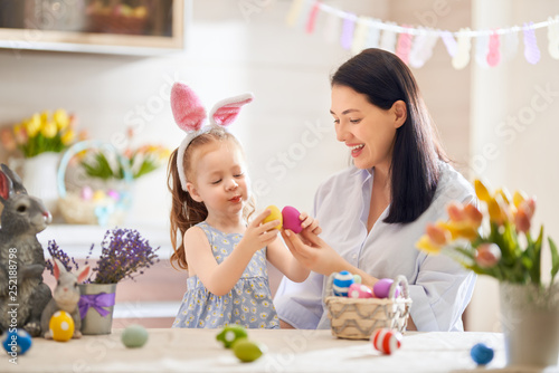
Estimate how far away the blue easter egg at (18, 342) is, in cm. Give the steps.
Edge pixels: (1, 342), (32, 342)
Actual size ≈ 5.4 cm
Size in the image = 32 - 1 = 31 px
Focal length ≈ 700 px
Depth = focal length · actual size / size in the image = 700 · 5.4 / 31 = 121.9 cm
